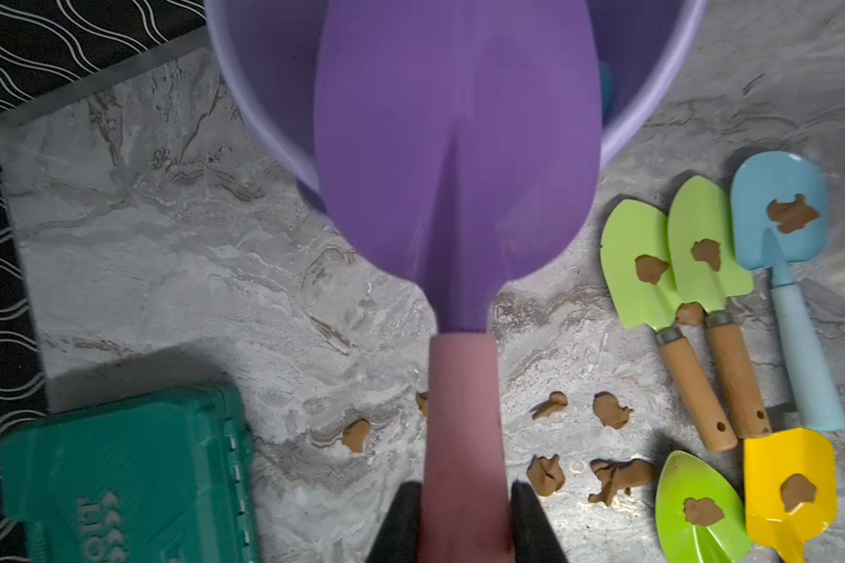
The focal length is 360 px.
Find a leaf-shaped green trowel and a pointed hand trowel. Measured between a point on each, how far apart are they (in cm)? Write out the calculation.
Leaf-shaped green trowel: pixel (700, 511), depth ≈ 29.1 cm
Pointed hand trowel: pixel (636, 255), depth ≈ 30.2 cm
Gap across the image ≈ 20.2 cm
Depth gap = 30.2 - 29.1 = 1.1 cm
Total distance = √(gap across the image² + depth gap²) = √(20.2² + 1.1²) = 20.2 cm
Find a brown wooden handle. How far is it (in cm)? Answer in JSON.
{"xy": [735, 368], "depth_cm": 27.4}
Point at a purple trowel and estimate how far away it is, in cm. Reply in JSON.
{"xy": [457, 118], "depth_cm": 9.0}
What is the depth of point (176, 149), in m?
0.35
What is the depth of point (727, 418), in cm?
28.9
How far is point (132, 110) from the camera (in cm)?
35.4
